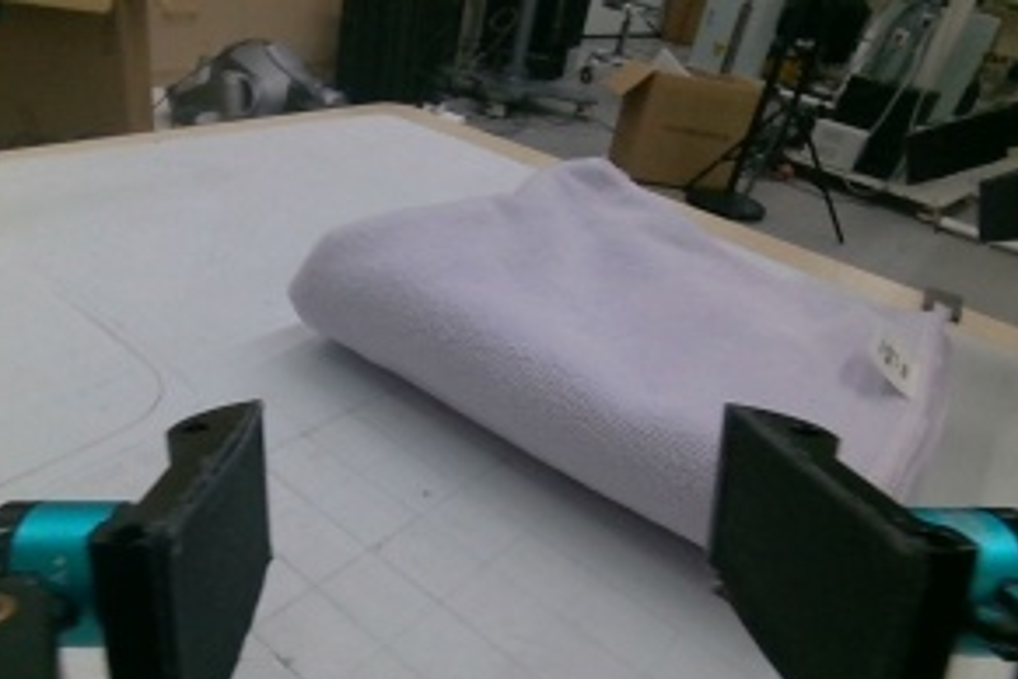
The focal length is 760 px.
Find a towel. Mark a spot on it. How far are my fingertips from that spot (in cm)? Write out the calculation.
Where the fingertips would meet: pixel (481, 470), depth ≈ 11.4 cm
Towel: pixel (547, 302), depth ≈ 24.6 cm
Ahead = object depth - fingertip depth = 24.6 - 11.4 = 13.2 cm
Right of the fingertips ≈ 3.3 cm
Down from the fingertips ≈ -4.5 cm
Total distance = √(ahead² + right² + down²) = √(13.2² + 3.3² + (-4.5)²) = 14.3 cm
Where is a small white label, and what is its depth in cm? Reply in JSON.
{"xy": [893, 358], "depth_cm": 23.7}
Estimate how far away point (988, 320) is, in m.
0.441
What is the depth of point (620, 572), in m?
0.205
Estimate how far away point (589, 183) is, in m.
0.331
